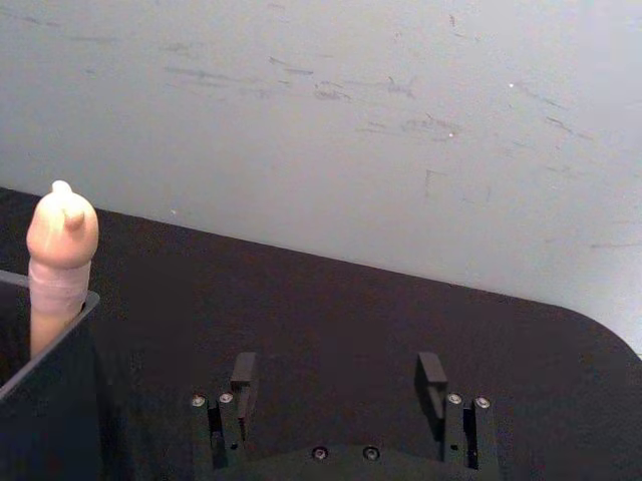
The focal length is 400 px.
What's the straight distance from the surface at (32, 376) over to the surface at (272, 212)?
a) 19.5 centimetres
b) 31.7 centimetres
b)
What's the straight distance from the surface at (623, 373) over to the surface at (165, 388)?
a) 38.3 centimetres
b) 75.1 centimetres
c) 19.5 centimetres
a)
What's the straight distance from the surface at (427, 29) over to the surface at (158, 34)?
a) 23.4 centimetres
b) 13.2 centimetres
a)
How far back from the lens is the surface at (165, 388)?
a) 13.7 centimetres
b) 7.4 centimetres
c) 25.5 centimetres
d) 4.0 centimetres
c)
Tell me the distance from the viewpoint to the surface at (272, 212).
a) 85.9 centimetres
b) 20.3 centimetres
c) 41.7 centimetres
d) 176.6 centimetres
c)
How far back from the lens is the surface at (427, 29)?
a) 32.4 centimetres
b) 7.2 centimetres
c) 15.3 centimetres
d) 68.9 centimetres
a)
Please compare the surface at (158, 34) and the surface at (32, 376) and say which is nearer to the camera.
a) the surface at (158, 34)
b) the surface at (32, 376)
b)
